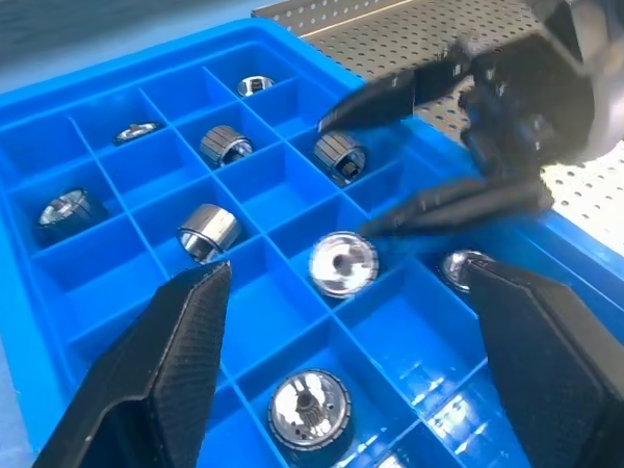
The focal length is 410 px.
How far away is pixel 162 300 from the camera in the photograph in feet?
0.256

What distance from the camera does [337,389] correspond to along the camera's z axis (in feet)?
0.570

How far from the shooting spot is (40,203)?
24.4cm

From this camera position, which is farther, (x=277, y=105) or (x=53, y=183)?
(x=277, y=105)

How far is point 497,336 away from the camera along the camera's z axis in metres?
0.087

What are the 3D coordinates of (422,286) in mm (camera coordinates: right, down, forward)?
(56, 27, 205)

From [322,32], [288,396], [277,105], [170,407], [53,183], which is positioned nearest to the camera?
[170,407]

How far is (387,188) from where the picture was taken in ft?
0.843

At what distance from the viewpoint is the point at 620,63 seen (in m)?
0.143

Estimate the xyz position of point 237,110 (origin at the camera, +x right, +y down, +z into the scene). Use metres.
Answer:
(-0.052, -0.087, 0.287)

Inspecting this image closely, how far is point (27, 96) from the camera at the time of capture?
10.00 inches

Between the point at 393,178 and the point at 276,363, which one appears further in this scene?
the point at 393,178

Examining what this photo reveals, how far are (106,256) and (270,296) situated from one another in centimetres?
9.6

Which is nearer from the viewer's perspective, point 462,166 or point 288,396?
point 288,396

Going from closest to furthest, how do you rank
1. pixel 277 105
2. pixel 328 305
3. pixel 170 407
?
1. pixel 170 407
2. pixel 328 305
3. pixel 277 105

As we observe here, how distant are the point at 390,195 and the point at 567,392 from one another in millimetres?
204

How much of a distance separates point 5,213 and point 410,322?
220 mm

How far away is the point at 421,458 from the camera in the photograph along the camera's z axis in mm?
166

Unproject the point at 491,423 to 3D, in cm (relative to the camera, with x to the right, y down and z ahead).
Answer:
(8.2, 8.7, 18.4)

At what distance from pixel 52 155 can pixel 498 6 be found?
0.516m

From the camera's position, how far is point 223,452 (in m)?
0.173

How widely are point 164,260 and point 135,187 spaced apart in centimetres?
6.7

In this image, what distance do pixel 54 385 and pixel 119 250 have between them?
95 millimetres
